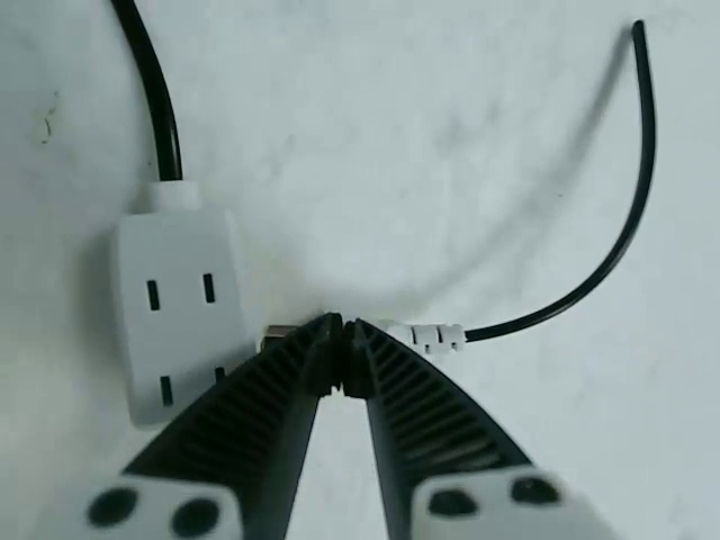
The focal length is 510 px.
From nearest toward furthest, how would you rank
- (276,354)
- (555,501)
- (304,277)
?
(555,501), (276,354), (304,277)

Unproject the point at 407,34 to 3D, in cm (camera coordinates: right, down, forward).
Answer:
(1.7, -7.2, 16.1)

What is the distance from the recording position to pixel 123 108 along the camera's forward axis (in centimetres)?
13.8

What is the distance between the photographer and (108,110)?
0.14 metres

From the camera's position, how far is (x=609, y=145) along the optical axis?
7.76 inches

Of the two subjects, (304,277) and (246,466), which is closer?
(246,466)

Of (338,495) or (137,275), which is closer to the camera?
(137,275)

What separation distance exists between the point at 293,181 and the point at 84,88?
61mm

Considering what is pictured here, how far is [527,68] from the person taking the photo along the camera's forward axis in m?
0.18

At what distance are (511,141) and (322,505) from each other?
0.468ft

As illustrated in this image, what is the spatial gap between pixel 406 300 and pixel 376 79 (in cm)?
7.3

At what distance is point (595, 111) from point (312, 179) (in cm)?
11.3

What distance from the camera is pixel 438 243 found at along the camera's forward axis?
17.6cm

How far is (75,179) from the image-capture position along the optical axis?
0.452 feet

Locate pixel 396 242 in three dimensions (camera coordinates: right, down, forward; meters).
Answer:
(0.014, -0.007, 0.171)

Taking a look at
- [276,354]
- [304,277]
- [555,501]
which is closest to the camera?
[555,501]

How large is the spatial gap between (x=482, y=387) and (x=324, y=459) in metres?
0.07

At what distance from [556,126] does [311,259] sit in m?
0.10

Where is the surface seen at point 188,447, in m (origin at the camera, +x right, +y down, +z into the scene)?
(-0.030, 0.033, 0.093)

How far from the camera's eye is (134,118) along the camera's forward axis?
5.47 inches

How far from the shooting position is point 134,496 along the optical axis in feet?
0.26

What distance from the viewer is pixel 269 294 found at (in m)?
0.16
